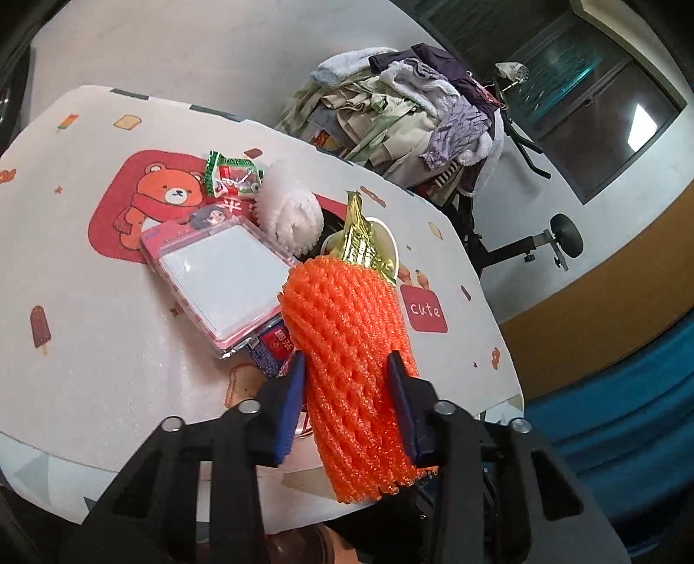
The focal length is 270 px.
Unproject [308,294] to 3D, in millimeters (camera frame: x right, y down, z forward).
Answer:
(-18, 3, 135)

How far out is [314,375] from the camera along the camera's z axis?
0.369ft

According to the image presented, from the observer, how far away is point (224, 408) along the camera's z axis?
179 mm

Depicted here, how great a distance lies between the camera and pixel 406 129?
69.1cm

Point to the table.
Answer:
[108, 347]

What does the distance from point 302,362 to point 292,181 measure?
0.192m

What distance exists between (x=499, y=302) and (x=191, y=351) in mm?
1474

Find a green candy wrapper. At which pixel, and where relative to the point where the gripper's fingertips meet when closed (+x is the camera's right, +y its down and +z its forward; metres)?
(231, 178), offset (-0.136, -0.167, 0.150)

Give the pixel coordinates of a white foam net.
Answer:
(290, 217)

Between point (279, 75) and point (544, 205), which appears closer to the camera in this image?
point (279, 75)

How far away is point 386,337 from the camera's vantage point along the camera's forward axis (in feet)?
0.409

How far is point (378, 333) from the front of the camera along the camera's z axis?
4.89 inches

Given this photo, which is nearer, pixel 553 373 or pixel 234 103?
pixel 553 373

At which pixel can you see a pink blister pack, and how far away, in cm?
[220,278], 19.1 cm

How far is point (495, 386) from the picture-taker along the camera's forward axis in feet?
1.370

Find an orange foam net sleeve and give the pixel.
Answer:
[354, 369]

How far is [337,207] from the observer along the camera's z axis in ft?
1.323

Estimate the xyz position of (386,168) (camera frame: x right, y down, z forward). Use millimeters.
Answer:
(126, -366, 752)

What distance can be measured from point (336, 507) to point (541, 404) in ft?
2.626

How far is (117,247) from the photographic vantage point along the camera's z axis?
0.583 ft

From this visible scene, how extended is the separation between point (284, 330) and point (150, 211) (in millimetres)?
192

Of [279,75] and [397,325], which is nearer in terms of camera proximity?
[397,325]
